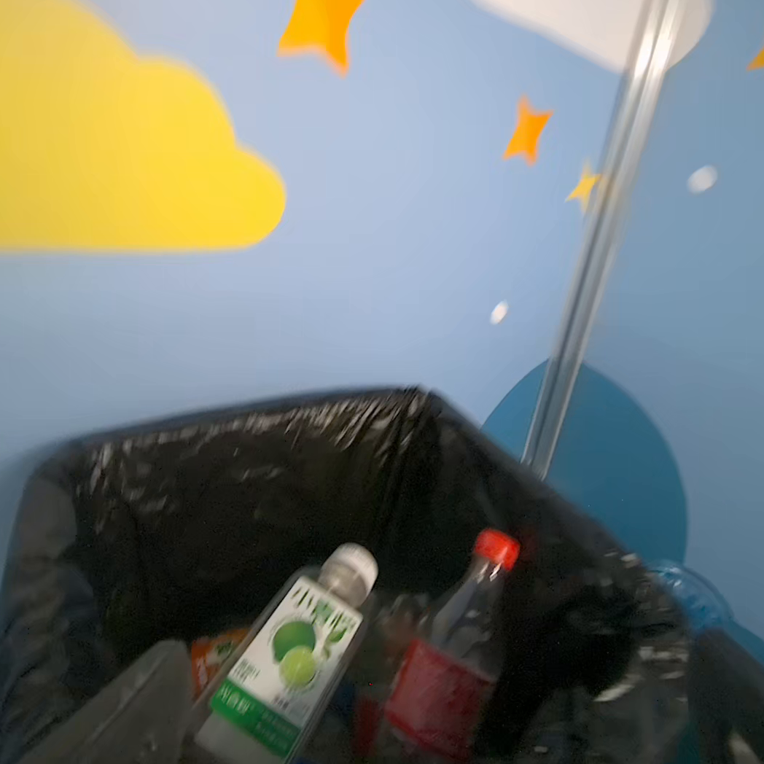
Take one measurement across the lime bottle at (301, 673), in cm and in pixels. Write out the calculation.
True size ≈ 5.7 cm
Edges: (247, 637), (331, 693)
Size in the image = √((331 - 247)² + (693 - 637)²) = 101 px
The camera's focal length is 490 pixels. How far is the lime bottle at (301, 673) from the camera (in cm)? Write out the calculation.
Depth = focal length × true size / size in the image = 490 × 5.7 / 101 = 27.7 cm
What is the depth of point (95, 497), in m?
0.31
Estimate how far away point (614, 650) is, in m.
0.28
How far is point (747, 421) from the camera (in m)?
0.59
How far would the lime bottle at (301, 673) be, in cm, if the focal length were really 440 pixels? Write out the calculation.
Depth = focal length × true size / size in the image = 440 × 5.7 / 101 = 24.8 cm
